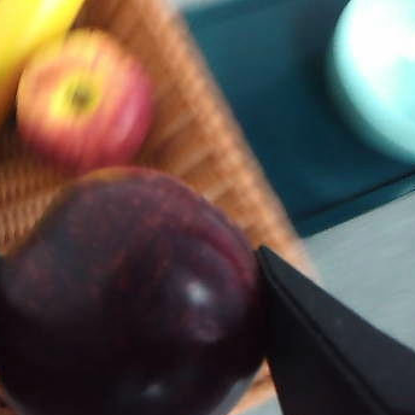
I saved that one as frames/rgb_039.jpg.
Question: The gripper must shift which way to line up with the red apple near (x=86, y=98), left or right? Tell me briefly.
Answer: Should be left.

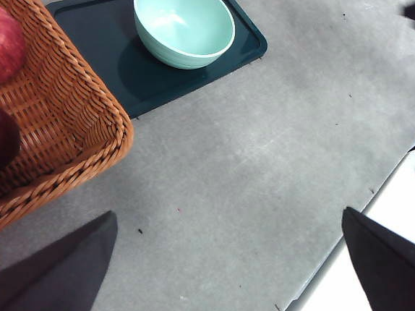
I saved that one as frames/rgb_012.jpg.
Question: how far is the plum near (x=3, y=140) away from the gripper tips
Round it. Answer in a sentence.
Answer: That's about 21 cm.

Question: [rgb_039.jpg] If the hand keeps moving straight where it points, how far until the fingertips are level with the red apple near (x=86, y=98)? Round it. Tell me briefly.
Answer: 15 cm from the fingertips.

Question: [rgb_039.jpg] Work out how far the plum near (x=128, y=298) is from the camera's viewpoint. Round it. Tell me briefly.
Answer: Approximately 10 cm.

